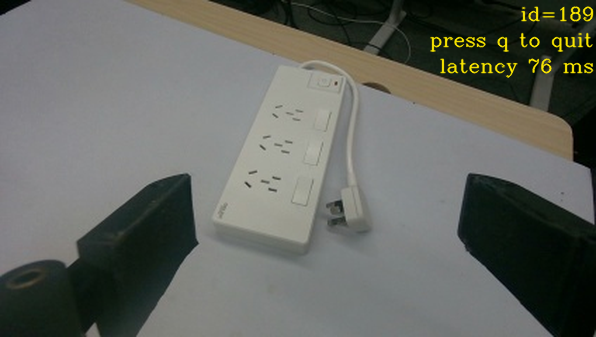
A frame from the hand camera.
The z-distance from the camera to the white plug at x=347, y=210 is 26.1 cm.
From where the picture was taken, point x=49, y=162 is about 31.7 cm away.
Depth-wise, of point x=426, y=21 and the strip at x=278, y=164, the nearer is the strip at x=278, y=164.
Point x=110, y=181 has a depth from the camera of 30.6 cm.
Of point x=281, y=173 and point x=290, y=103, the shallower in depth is point x=281, y=173.
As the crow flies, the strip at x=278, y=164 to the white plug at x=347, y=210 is 8.0 cm.
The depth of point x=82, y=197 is 29.6 cm.
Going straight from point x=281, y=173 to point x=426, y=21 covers 168.8 cm.
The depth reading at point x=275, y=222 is 26.0 cm.
